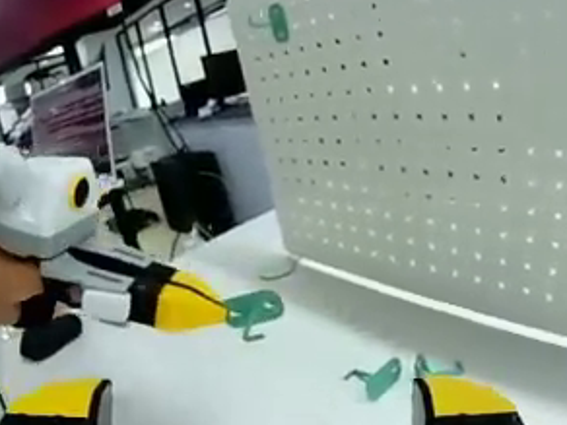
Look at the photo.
[request] What's the distance from my viewpoint to pixel 247,169? Measure in meters.
[reply] 2.503 metres or so.
[request] What's the distance from my viewpoint to pixel 144,402? Measure in meters.
[reply] 0.359 metres or so.
[request] What's the distance from my viewpoint to pixel 171,129? Measure in meters.
[reply] 2.940 metres or so.
[request] What's the distance from my viewpoint to pixel 371,356? Measure in meters.
[reply] 0.372 metres or so.
[request] What's the distance from my viewpoint to pixel 311,193? Measure in meters.
[reply] 0.498 metres or so.
[request] What's the distance from my viewpoint to pixel 18,284? Measure in meters.
[reply] 0.246 metres or so.
